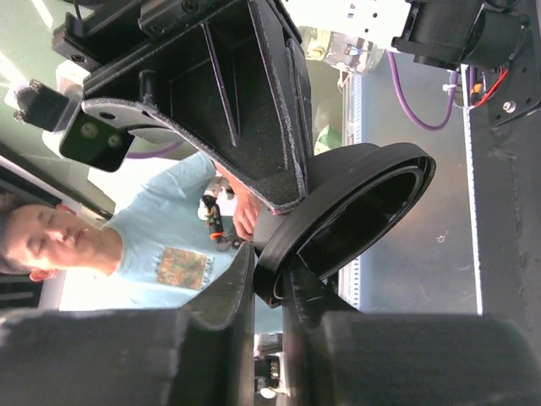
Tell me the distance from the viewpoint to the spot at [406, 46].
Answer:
around 391 millimeters
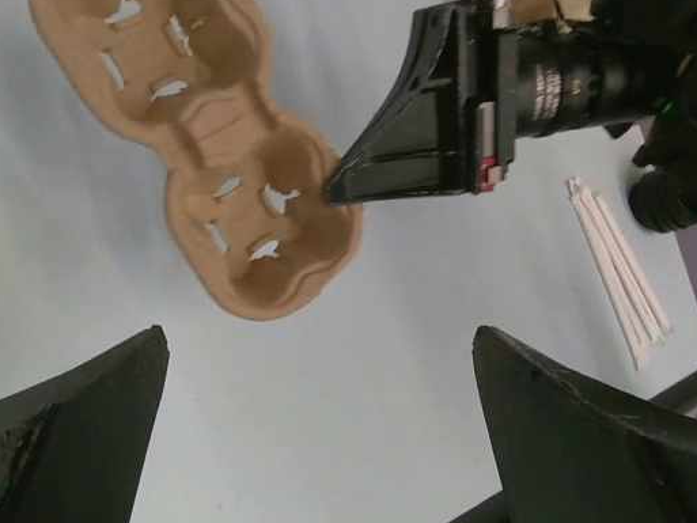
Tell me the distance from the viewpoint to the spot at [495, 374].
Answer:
around 131 millimeters
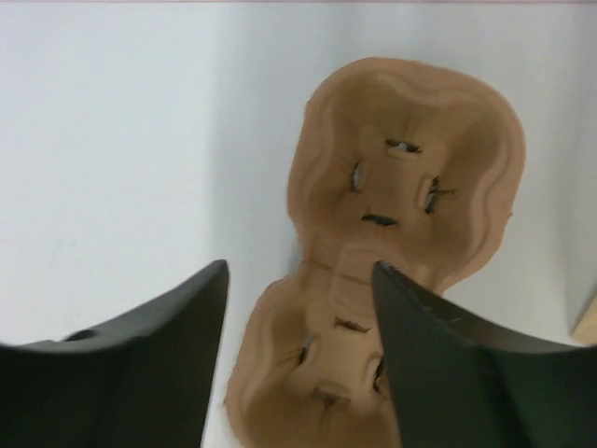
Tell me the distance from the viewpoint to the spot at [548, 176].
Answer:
around 221 millimeters
